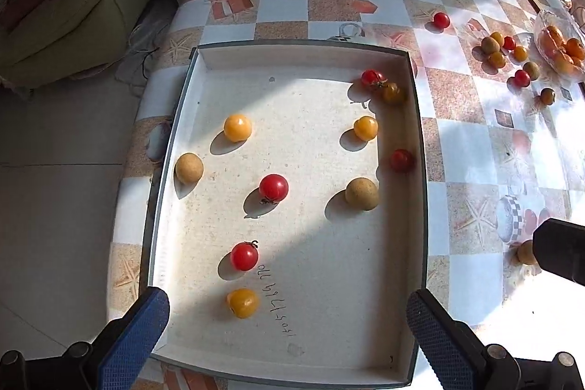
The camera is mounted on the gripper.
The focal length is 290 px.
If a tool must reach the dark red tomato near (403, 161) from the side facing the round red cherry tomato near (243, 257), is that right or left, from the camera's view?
left
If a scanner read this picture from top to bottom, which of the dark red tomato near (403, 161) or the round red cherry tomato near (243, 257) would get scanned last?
the round red cherry tomato
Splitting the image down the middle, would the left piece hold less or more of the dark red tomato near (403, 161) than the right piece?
less
